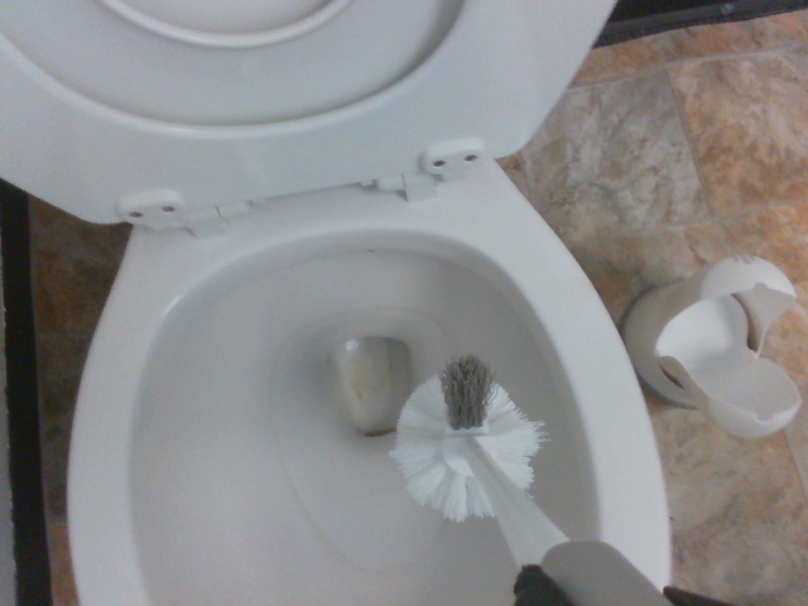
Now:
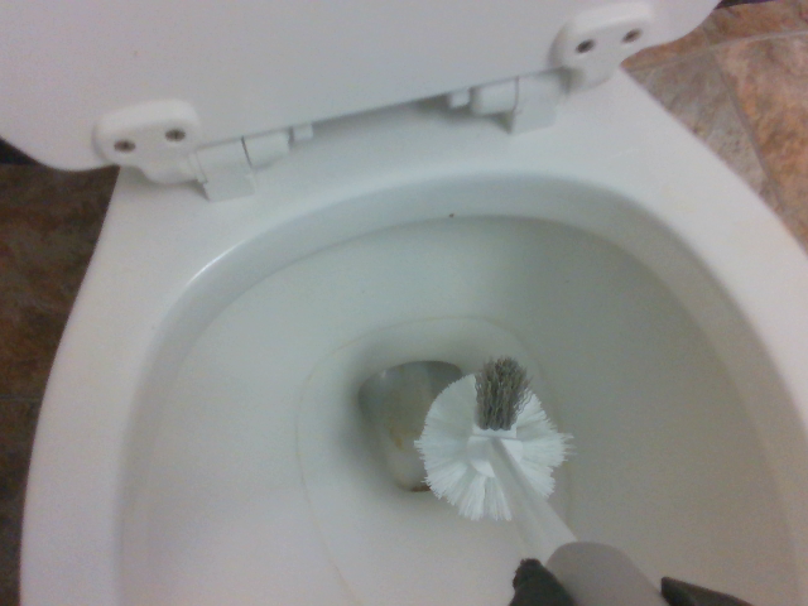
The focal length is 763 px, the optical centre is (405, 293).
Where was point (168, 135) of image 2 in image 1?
[164, 209]
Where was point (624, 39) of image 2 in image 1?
[466, 159]
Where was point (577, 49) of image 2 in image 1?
[434, 164]
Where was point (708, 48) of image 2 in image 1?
[665, 65]
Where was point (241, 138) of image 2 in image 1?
[216, 206]
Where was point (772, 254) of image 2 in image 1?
[572, 301]
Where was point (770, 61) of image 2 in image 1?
[720, 79]
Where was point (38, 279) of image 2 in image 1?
[88, 238]
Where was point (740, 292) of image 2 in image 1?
[548, 325]
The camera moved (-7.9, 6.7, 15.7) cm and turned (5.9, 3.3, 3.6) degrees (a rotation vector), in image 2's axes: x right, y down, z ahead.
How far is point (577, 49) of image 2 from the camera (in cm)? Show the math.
In image 1: (434, 164)
Lens distortion: small
Without the rotation = (434, 164) rotated by (-5.9, -3.3, -3.6) degrees = (384, 244)
Parallax in y = 244 − 49 = 195 px
Pixels from centre = 244 − 293 = -49 px
Depth = (focal length × move down − pixels from centre × move ahead) ÷ parallax = (763 × 6.7 − (-49) × 15.7) ÷ 195 = (5112.1 − (-769.3)) ÷ 195 = 5881.4 ÷ 195 = 30.2 cm
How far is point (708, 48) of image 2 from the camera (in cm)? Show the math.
In image 1: (665, 65)
Lens distortion: small
Without the rotation = (665, 65) rotated by (-5.9, -3.3, -3.6) degrees = (599, 138)
Parallax in x = 599 − 708 = -109 px
Pixels from centre = 599 − 405 = 194 px
Depth = (focal length × move right − pixels from centre × move ahead) ÷ parallax = (763 × (-7.9) − 194 × 15.7) ÷ (-109) = (-6027.7 − 3045.8) ÷ (-109) = -9073.5 ÷ (-109) = 83.2 cm
